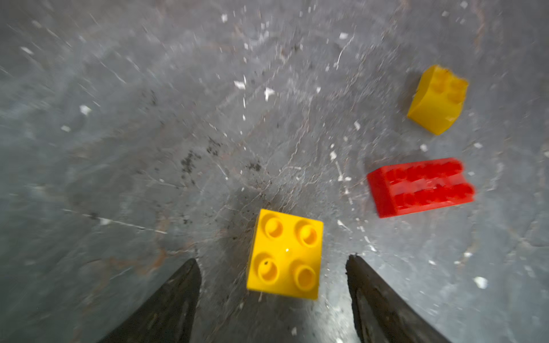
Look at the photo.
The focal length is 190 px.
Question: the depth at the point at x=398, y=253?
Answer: 13.1 cm

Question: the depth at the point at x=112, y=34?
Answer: 15.8 cm

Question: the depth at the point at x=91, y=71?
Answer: 14.4 cm

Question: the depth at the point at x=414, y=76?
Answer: 19.5 cm

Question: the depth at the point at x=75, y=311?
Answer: 9.7 cm

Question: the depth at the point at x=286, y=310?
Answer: 11.0 cm

